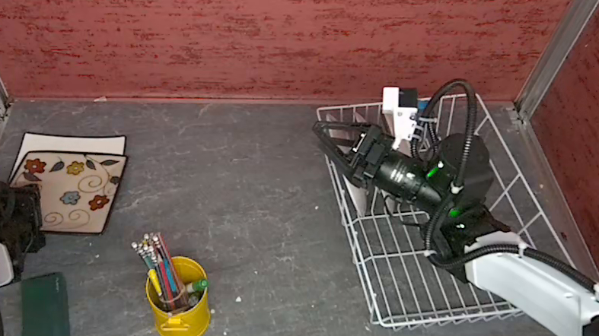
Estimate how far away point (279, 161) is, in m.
1.148
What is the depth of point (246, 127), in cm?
122.4
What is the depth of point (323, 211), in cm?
106.5
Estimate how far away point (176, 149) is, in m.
1.162
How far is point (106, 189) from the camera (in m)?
1.051
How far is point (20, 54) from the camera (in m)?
1.186
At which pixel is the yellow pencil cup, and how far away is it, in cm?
(186, 325), 82.7 cm
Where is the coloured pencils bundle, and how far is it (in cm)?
(172, 291), 84.2 cm
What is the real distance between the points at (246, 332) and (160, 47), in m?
0.608
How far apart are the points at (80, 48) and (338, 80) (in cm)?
56.8
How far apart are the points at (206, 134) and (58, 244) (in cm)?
38.3
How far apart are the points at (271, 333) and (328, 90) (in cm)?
59.2
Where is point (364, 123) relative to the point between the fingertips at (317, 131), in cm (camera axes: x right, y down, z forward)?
5.1, -0.8, -7.2
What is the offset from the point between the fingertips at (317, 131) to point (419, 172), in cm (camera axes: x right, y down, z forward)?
12.5, 5.7, -6.1
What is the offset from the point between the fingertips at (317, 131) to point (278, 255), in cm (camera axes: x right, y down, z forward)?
-4.0, 21.5, 21.8
